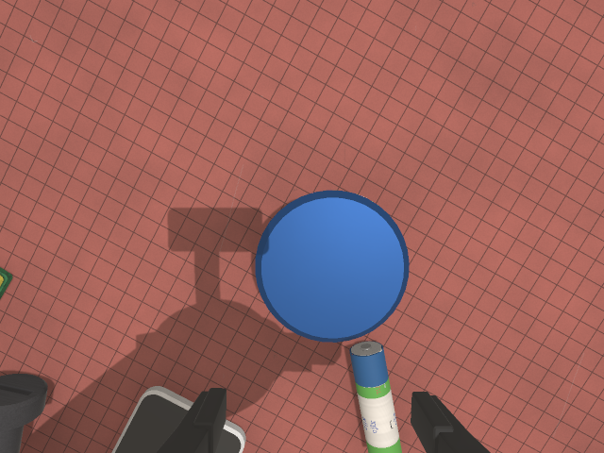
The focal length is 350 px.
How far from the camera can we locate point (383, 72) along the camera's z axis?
215 mm

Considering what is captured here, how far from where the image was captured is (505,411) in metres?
0.231

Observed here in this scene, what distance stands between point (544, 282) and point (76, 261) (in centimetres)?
30.0

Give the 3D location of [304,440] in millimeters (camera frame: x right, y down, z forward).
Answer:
(2, 143, 235)

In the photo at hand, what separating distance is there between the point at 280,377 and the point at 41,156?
208 millimetres

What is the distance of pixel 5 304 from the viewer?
23.0 centimetres

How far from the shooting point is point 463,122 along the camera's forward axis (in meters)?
0.217

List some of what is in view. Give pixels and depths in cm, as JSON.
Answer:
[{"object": "can", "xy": [331, 266], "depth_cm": 19.0}, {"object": "battery", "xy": [375, 397], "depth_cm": 21.0}]

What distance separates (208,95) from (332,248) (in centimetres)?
12.2

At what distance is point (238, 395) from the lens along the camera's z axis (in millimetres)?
233

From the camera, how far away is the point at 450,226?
222 mm

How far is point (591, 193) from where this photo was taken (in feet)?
0.719

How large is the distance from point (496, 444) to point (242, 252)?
0.211 metres

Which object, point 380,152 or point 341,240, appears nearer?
point 341,240

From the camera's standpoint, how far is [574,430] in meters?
0.232

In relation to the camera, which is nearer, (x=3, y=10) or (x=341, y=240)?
(x=341, y=240)

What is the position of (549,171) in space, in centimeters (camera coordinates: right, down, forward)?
(15.4, -3.4, 21.8)
